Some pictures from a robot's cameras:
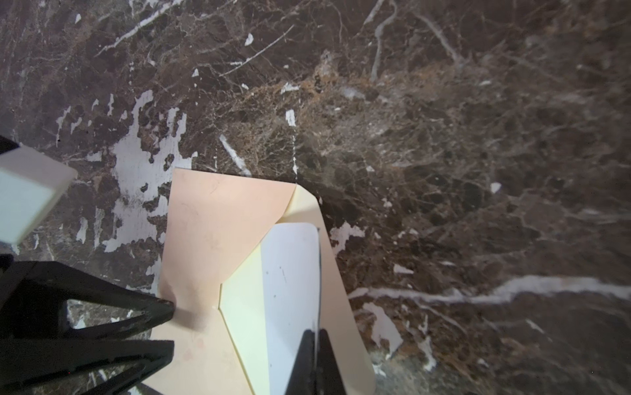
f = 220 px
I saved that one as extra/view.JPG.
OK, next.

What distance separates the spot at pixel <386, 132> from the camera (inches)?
5.0 inches
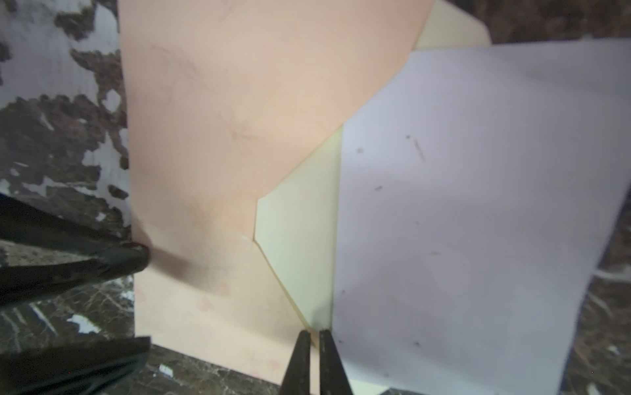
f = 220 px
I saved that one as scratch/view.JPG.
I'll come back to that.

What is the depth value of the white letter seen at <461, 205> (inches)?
3.2 inches
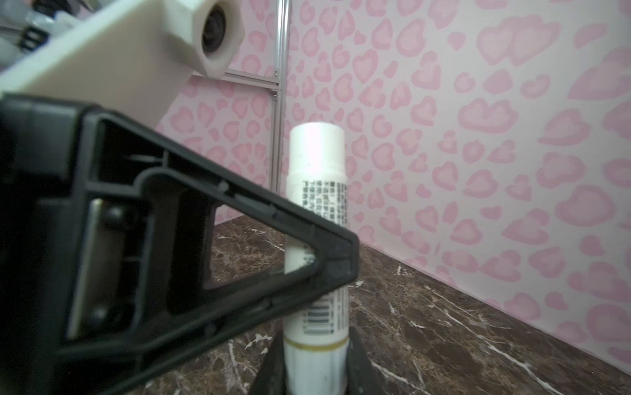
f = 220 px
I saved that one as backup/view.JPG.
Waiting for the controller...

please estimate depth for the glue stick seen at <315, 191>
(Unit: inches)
3.1 inches
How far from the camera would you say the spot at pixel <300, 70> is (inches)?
28.7 inches
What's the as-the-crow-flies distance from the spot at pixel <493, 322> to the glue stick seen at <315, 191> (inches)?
22.6 inches
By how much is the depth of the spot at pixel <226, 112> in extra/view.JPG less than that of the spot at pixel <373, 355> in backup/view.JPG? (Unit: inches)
7.7 inches
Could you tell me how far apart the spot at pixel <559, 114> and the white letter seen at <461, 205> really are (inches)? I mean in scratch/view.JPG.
1.5 inches
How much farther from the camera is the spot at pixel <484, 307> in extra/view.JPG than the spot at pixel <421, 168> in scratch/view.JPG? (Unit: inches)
1.2 inches
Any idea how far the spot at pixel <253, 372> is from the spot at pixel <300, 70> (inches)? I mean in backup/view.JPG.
29.6 inches
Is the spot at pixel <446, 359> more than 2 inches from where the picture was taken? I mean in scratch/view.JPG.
yes
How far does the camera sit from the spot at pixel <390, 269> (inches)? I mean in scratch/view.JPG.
3.5 inches
